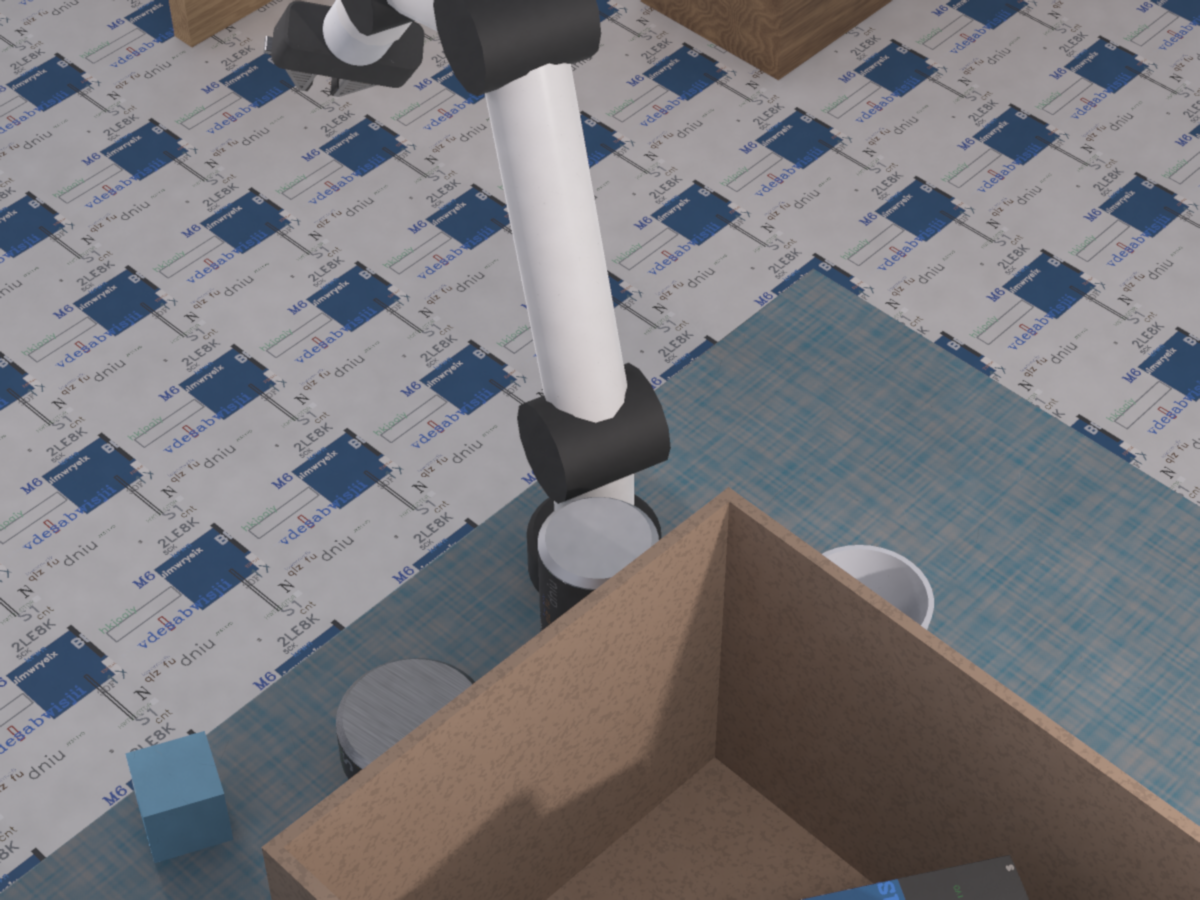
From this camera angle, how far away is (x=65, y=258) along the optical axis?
2555 mm

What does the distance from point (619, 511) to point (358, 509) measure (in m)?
1.024

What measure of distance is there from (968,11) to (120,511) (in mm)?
1189

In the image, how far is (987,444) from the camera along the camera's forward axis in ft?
4.984

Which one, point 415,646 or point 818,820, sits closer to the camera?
point 818,820

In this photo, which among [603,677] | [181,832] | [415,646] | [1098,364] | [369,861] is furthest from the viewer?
[1098,364]

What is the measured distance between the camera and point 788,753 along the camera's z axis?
4.226ft

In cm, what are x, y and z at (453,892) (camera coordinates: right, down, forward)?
(-7.3, 22.1, 120.4)

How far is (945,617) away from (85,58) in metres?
1.671

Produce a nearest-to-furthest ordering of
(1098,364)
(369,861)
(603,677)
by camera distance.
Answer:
1. (369,861)
2. (603,677)
3. (1098,364)

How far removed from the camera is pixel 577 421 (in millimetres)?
1332

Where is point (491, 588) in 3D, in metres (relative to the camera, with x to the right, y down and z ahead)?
(-0.065, 0.083, 1.440)

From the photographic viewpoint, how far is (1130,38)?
2.807 meters

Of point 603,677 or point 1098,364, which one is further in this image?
point 1098,364

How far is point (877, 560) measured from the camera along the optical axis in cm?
133.8

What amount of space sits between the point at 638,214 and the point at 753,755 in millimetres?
1350

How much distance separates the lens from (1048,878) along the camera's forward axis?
116.5 centimetres

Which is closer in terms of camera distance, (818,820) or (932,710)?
(932,710)

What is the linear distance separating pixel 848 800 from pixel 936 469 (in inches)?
11.95

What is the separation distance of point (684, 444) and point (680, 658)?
292mm

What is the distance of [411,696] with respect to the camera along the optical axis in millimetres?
1343

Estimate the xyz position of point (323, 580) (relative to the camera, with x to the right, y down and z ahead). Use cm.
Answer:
(-25.9, 12.2, 225.4)

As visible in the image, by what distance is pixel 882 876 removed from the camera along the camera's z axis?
128.5 centimetres
